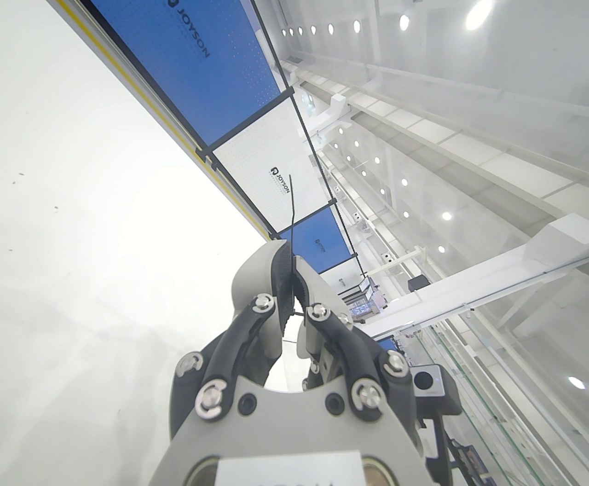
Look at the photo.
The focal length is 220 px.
What distance is pixel 126,63 from the camera at? No need to be exact.
Answer: 5 feet
Any idea how far pixel 271,199 is from pixel 126,63? No need to be exact.
Answer: 5 feet
How far from the camera would you say pixel 271,199 is? No need to be exact.
Answer: 8 feet
Camera distance of pixel 222,85? No need to be exact.
Answer: 5 feet
Is pixel 84,66 further away from the camera than pixel 472,334? (Y/N)
Answer: N
